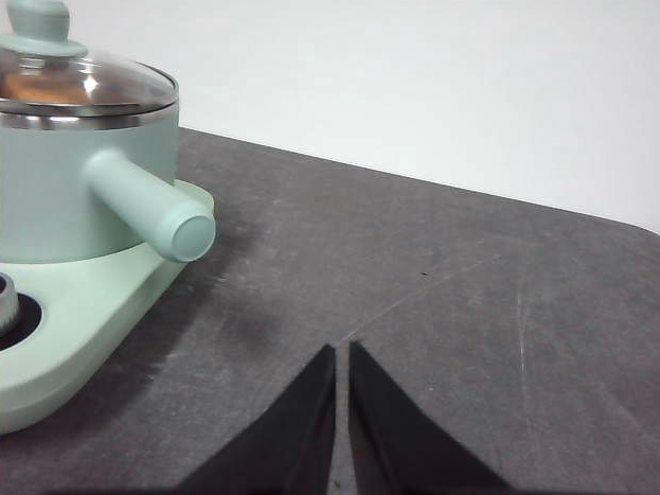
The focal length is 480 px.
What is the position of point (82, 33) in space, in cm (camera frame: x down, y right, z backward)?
(-30.9, -35.7, -69.7)

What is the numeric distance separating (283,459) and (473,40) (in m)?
0.673

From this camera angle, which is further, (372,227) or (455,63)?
(455,63)

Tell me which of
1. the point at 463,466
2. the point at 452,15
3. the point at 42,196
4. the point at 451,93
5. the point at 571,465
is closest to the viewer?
the point at 463,466

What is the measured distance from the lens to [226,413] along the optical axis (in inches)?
10.94

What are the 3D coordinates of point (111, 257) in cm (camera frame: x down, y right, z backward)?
(0.6, -13.4, -29.8)

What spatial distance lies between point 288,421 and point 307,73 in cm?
66.1

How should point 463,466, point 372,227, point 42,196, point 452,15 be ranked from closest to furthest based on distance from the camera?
1. point 463,466
2. point 42,196
3. point 372,227
4. point 452,15

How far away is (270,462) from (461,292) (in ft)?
1.315

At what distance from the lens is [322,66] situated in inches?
26.60

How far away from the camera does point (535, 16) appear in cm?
61.4

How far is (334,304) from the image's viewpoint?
39.3 centimetres

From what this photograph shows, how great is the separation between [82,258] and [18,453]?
0.108 m

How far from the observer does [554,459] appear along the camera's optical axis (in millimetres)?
290

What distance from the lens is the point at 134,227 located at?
241 millimetres

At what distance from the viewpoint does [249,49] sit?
0.677 meters

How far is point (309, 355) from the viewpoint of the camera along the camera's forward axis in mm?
334

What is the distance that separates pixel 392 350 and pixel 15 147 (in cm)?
26.5

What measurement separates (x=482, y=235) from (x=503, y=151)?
0.186m

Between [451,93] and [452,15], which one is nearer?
[452,15]

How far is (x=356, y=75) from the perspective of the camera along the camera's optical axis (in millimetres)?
676

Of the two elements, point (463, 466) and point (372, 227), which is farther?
point (372, 227)

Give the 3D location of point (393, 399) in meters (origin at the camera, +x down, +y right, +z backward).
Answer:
(0.029, 0.012, -0.091)
